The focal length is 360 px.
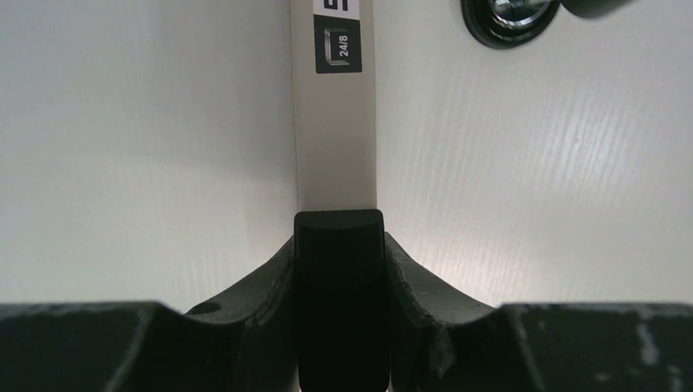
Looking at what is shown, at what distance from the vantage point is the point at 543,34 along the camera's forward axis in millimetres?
158

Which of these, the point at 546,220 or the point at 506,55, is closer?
the point at 506,55

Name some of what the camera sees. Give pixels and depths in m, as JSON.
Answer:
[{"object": "stapler", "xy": [335, 146], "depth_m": 0.107}]

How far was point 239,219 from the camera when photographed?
176mm

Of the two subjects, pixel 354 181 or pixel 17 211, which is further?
pixel 17 211

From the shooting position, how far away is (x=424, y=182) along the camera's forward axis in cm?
18.0

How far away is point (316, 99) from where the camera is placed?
0.344 feet

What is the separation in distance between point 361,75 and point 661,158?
0.186m

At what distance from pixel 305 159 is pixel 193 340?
0.072 metres

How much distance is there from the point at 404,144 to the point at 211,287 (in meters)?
0.125

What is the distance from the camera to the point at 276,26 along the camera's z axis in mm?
145

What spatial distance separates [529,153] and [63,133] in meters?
0.215

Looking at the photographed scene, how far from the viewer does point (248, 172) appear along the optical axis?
0.549ft

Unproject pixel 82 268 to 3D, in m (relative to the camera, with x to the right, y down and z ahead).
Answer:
(-0.131, 0.036, 0.176)

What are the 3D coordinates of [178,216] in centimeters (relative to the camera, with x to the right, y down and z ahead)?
(-8.1, 1.0, 17.1)

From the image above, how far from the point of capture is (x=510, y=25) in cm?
14.7

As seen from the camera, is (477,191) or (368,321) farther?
(477,191)

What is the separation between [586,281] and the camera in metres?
0.218
